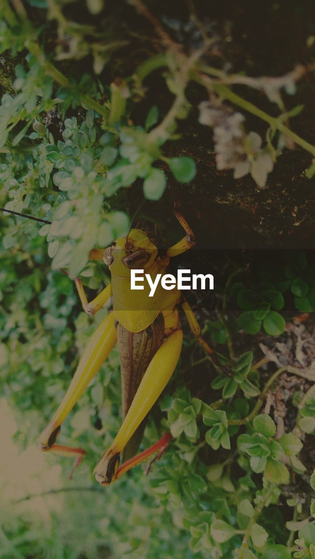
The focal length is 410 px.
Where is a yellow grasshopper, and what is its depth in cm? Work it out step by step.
Location: (135, 347)
Edge pixels: (99, 481), (176, 206)
Size in the image = √((176 - 99)² + (481 - 206)²) = 286 px
True size ≈ 7.0 cm
Depth = focal length · true size / size in the image = 410 · 7.0 / 286 = 10.0 cm
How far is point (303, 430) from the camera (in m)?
0.100
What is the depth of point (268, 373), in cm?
11.1
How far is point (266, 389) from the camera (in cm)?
10.8
